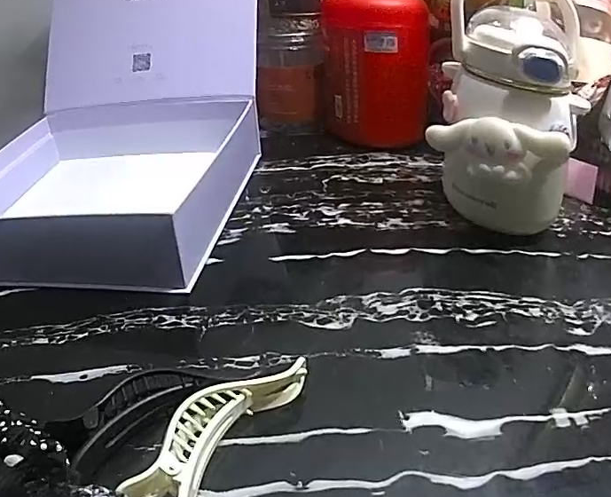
Input: Who's farther from the camera here, pixel (12, 373) or pixel (123, 437)?
Output: Pixel (12, 373)
Input: I need to know: is pixel (290, 360) over 50 cm from the camera?
Output: Nope
Input: Distance of pixel (334, 51) from the lens? [centimeters] A rough figure will do.
Output: 50 cm
Input: How far does pixel (473, 195) lie from the point of view of this shot? [centimeters] A rough figure will do.
Output: 38 cm
Input: Figure out the depth difference between pixel (570, 11) and the closer pixel (442, 396)
[centimeters] A rough figure will do.
Output: 7 cm
Input: Could you tell me how far apart pixel (442, 396) and pixel (123, 437) really are? [centimeters] A rough figure will do.
Output: 16 cm
Input: Let me check the distance from pixel (290, 360) to pixel (334, 51). [centimeters] A rough figure will do.
Output: 33 cm
